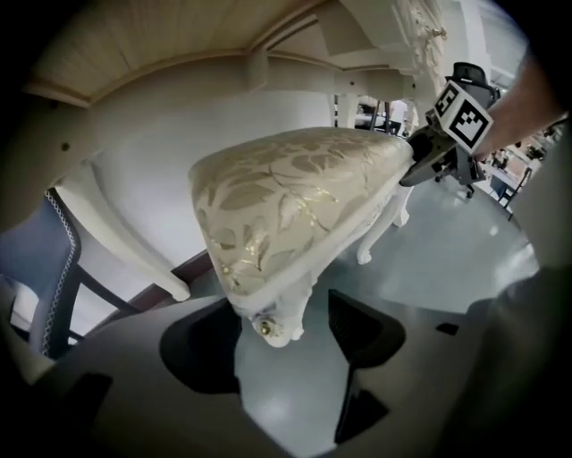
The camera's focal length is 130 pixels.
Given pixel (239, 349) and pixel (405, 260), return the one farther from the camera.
pixel (405, 260)
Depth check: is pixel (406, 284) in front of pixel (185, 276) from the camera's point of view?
yes
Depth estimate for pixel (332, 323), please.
78 mm
